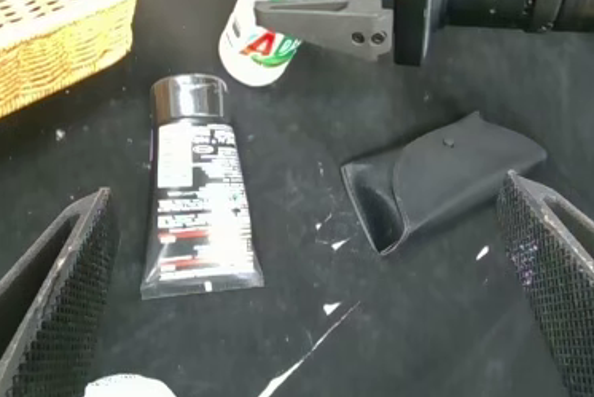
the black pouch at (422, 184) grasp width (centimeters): 6.5
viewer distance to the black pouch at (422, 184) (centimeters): 37.2
